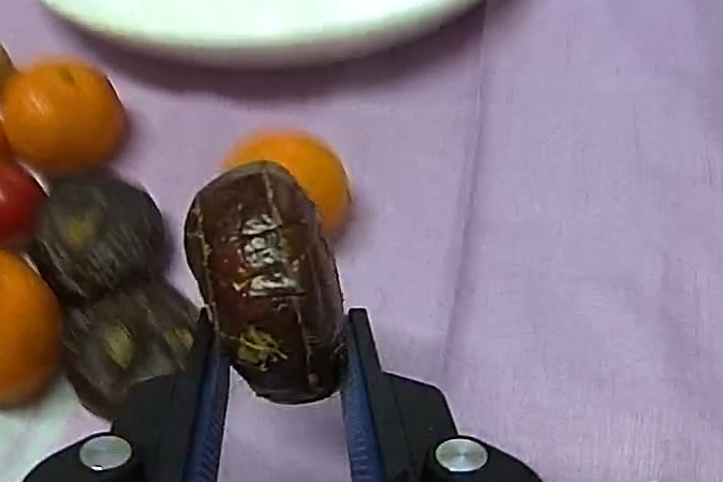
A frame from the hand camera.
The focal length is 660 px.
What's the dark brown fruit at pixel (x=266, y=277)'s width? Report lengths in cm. That'd be about 2.1 centimetres.
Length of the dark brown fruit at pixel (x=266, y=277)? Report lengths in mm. Best guess, 41 millimetres.
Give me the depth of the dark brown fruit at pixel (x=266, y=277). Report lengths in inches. Roughly 3.8 inches from the viewpoint.
